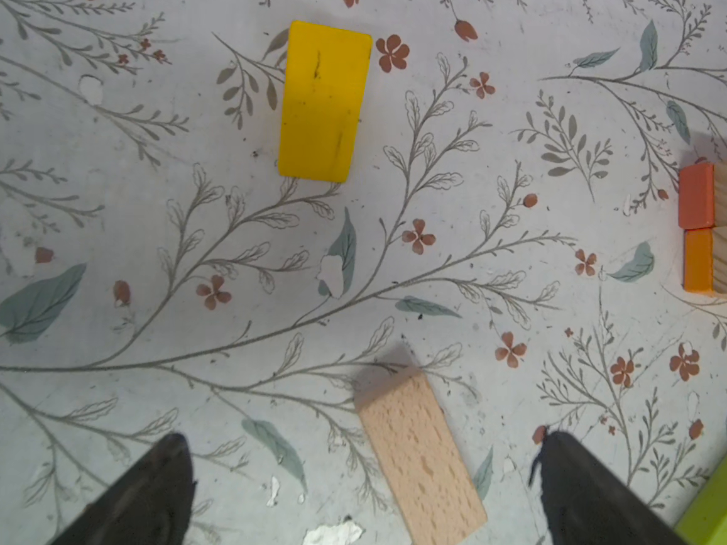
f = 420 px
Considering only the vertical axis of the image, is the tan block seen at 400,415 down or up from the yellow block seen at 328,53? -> down
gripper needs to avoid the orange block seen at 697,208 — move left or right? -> left
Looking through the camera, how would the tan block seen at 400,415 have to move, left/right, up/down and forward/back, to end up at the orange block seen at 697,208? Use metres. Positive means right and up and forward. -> [0.149, 0.074, 0.046]
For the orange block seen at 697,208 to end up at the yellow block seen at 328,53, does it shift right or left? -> left
